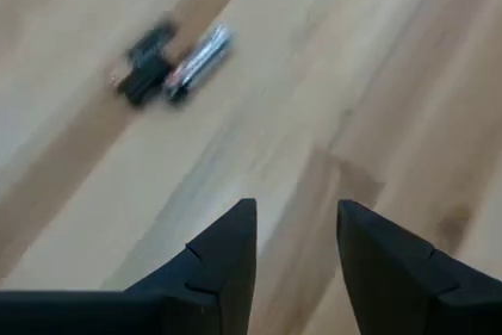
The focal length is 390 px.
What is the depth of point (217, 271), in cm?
6.6
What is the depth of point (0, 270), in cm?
18.5
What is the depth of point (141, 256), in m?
0.184
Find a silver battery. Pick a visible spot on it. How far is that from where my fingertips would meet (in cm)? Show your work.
Where the fingertips would meet: at (298, 220), depth ≈ 11.0 cm
Silver battery: at (193, 70), depth ≈ 20.6 cm
Forward = object depth - fingertip depth = 20.6 - 11.0 = 9.6 cm
Right of the fingertips ≈ -4.7 cm
Down from the fingertips ≈ -6.3 cm
Distance = √(forward² + right² + down²) = √(9.6² + (-4.7)² + (-6.3)²) = 12.4 cm
